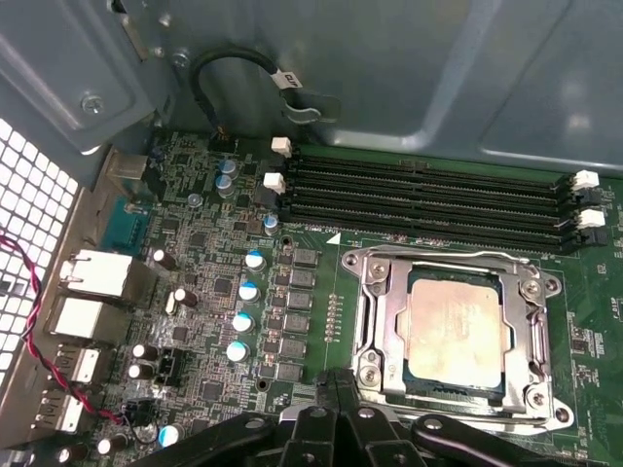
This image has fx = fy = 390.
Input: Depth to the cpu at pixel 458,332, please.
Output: 164 millimetres
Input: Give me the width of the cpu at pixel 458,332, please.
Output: 45 millimetres
